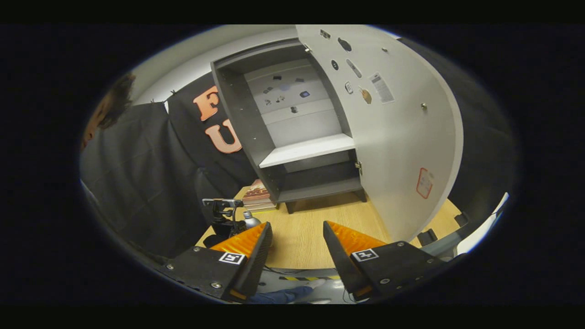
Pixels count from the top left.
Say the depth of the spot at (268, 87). Somewhere near 659mm.
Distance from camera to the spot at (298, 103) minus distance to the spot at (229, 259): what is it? It's 663mm deeper.
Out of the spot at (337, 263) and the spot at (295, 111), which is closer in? It looks like the spot at (337, 263) is nearer.
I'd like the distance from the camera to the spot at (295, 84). It's roughly 659mm from the lens.
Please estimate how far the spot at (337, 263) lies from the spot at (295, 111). Close to 849mm.
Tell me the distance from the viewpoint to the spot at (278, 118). 775mm, roughly.
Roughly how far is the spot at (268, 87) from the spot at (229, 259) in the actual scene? Approximately 898mm.
